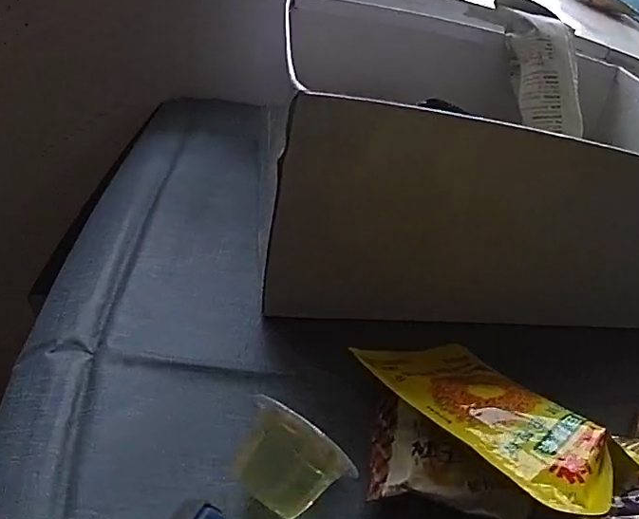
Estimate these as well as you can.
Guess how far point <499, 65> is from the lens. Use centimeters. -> 42.6 centimeters
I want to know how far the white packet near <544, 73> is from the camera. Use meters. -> 0.379 meters
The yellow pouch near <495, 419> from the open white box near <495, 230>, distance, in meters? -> 0.099 meters
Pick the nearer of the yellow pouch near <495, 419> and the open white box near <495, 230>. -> the yellow pouch
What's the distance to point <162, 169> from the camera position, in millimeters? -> 400 millimeters
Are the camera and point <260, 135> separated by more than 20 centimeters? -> yes
